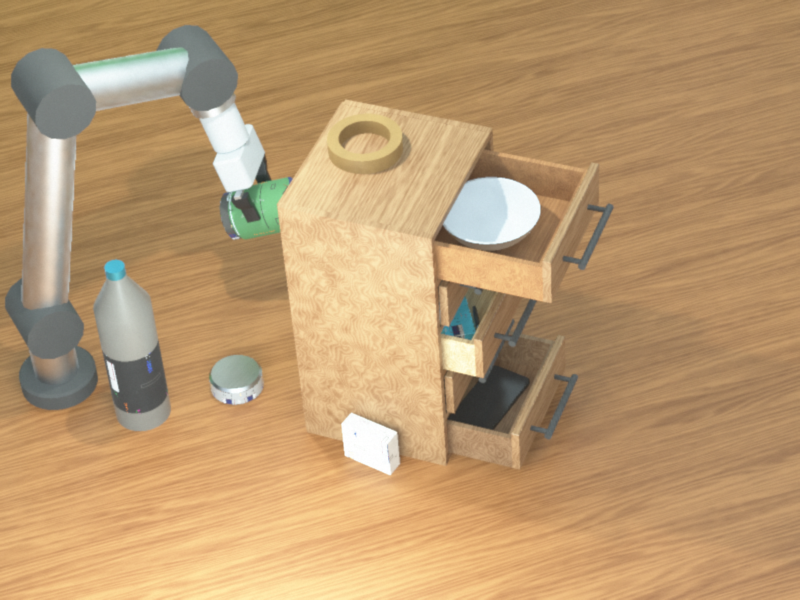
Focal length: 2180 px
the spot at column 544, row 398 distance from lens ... 11.0 feet
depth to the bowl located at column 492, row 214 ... 10.4 feet
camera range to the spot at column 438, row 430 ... 10.8 feet
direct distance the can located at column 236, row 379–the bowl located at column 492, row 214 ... 1.8 feet
